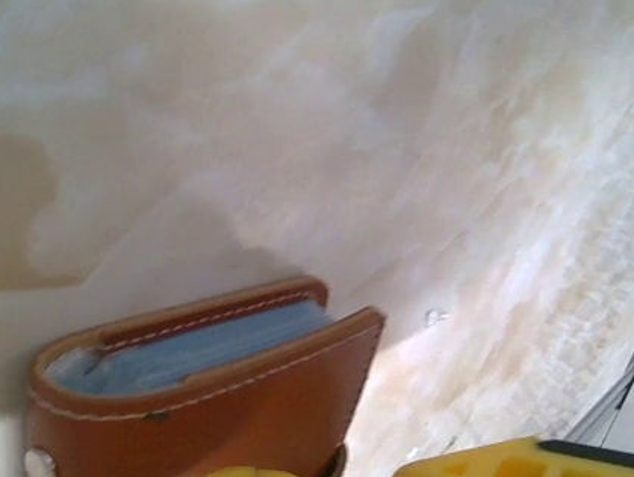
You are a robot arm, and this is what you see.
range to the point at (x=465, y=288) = 0.213 m
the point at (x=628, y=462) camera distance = 0.138 m
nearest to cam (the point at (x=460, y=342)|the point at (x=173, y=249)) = the point at (x=173, y=249)
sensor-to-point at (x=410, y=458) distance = 0.243 m
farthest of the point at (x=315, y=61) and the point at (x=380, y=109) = the point at (x=380, y=109)
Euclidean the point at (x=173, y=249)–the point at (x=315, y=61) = 0.044 m
